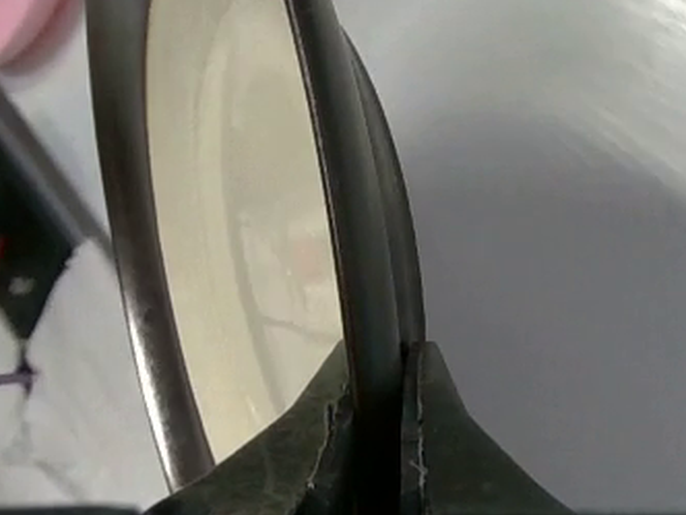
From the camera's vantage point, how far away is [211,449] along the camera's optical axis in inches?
10.21

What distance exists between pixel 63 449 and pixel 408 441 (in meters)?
0.436

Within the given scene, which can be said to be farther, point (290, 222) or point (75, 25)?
point (75, 25)

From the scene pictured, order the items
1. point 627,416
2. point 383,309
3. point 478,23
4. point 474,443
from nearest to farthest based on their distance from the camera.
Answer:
point 474,443
point 383,309
point 627,416
point 478,23

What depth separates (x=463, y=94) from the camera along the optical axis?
303 mm

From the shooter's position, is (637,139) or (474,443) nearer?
(474,443)

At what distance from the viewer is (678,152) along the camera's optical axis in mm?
244

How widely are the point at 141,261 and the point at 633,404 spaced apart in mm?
167

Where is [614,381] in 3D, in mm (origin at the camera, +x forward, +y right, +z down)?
(256, 88, 40)

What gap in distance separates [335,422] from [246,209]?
0.143m

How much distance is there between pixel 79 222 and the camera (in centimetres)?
48.9

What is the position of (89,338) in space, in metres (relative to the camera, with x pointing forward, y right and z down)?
(0.464, -0.140, 0.045)

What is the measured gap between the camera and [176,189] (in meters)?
0.262

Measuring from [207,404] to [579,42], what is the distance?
172 millimetres

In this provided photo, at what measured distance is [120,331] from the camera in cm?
44.3

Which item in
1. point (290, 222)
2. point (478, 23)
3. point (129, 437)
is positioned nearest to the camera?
point (290, 222)

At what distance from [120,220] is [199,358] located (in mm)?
55

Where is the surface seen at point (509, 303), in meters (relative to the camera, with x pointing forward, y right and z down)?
(0.284, 0.059, 0.016)

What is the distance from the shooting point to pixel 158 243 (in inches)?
10.79

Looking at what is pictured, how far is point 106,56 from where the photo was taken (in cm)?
25.7

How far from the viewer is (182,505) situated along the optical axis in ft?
0.258

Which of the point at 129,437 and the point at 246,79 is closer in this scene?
the point at 246,79

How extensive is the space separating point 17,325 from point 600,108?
0.392 m
